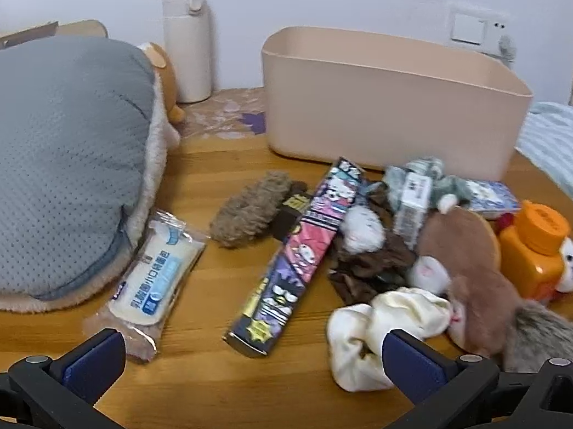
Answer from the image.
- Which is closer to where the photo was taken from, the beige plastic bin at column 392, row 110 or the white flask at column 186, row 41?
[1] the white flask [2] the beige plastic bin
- [2]
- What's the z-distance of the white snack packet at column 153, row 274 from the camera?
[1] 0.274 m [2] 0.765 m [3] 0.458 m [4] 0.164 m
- [1]
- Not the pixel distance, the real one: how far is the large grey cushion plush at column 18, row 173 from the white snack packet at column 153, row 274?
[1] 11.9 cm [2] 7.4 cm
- [1]
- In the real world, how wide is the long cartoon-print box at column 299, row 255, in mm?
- 27 mm
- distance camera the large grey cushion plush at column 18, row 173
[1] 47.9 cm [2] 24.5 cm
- [2]
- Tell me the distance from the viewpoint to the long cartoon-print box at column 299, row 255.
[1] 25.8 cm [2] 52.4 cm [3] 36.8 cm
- [1]
